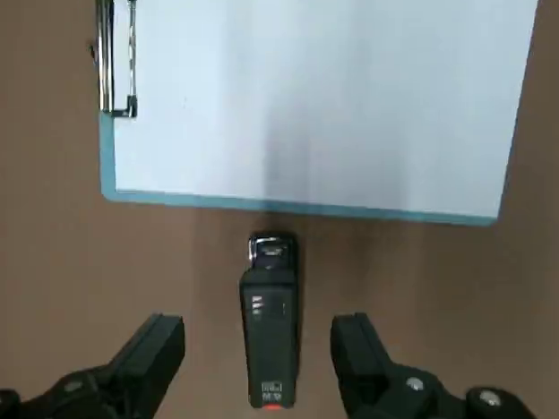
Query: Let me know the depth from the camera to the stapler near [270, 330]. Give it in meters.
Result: 0.208 m
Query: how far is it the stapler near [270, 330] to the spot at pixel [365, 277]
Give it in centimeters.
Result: 10.4 cm
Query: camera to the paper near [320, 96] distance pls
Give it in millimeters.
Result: 253 mm
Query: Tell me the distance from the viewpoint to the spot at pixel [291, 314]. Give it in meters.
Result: 0.203 m
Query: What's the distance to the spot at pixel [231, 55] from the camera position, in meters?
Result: 0.248 m
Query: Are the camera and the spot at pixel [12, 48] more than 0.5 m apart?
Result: No
